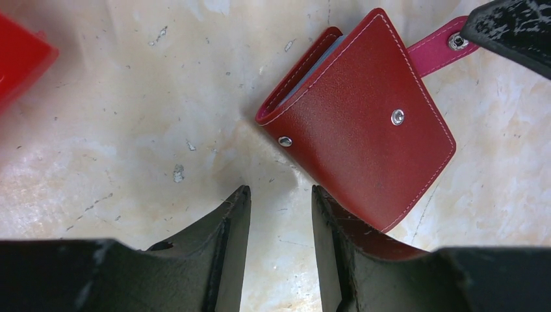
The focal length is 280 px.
fingertips to the red card holder located at 375,160: 55 mm.
